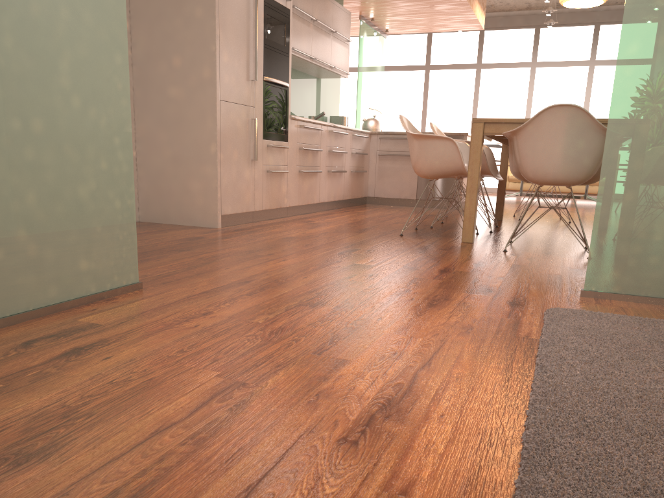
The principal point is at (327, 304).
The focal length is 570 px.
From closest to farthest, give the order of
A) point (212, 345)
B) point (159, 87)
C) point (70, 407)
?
point (70, 407) → point (212, 345) → point (159, 87)

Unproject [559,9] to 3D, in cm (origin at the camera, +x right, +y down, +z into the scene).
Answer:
(426, -543, 1053)

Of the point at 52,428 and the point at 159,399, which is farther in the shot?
the point at 159,399

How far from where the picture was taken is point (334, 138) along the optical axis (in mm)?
6081

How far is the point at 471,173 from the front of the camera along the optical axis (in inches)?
149

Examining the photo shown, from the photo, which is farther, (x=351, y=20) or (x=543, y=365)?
(x=351, y=20)

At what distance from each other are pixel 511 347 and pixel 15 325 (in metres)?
1.45

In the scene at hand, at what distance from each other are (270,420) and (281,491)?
0.25 metres

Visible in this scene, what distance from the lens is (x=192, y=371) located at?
1.37 metres

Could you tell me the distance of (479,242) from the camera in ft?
13.0

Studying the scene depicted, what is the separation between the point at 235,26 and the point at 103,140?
2603mm

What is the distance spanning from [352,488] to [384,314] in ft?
3.59

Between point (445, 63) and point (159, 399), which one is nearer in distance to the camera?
point (159, 399)

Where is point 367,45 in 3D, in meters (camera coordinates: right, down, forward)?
(0.62, -3.99, 8.83)

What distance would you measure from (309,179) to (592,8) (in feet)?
26.2

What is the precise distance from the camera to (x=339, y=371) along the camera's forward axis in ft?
4.60

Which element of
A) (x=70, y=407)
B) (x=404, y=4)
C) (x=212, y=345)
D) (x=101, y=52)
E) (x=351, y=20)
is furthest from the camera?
(x=351, y=20)

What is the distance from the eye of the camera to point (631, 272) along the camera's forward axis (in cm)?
226

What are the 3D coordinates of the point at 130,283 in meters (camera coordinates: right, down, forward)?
(-0.74, -0.08, 2.15)

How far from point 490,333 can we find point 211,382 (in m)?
0.91

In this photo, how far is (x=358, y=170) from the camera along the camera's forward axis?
6795mm

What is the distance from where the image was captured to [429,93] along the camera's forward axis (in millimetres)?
11692

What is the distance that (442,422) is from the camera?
114cm
